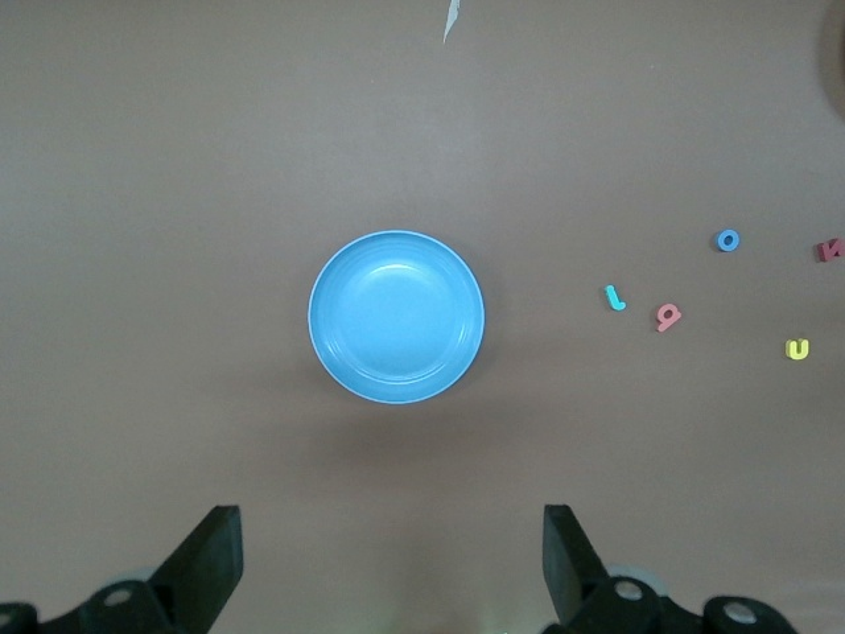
1. Hey, how wide's the blue plate?
a. 19.8 cm
b. 32.0 cm
c. 12.3 cm
a
2. How far away does the blue plate sit from the point where this was shot?
a. 32.0 cm
b. 59.2 cm
b
